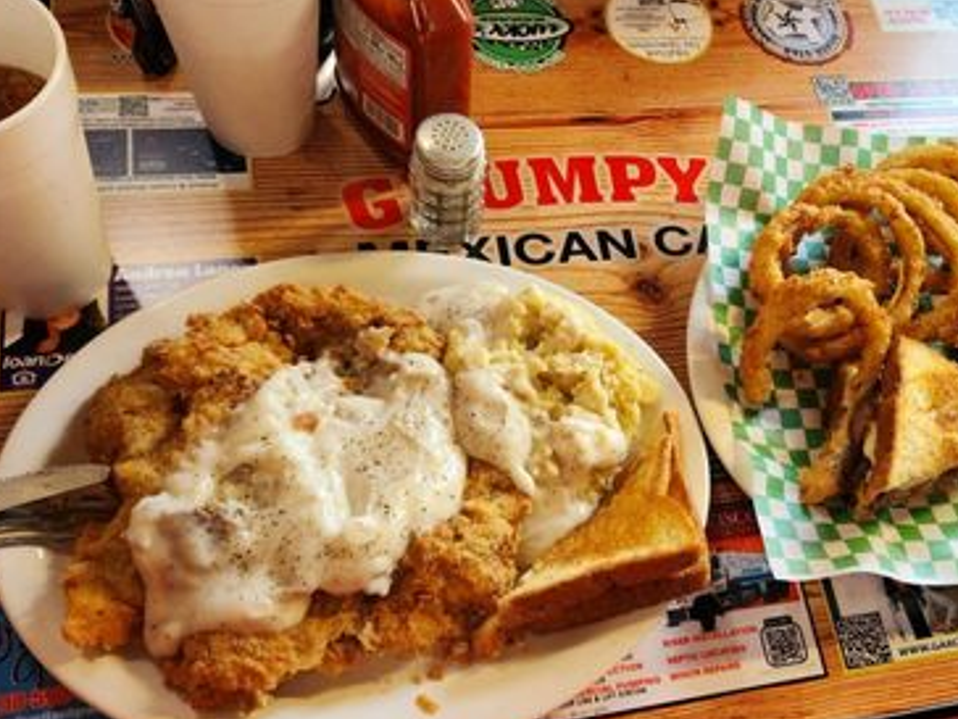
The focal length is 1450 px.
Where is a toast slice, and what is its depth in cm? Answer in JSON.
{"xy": [614, 554], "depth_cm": 60.8}
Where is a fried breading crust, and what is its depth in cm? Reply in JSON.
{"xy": [201, 406], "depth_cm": 60.6}
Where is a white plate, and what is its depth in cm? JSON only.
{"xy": [317, 701], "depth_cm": 58.1}
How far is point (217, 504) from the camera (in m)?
0.580
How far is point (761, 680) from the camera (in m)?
0.650
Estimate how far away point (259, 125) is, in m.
0.737
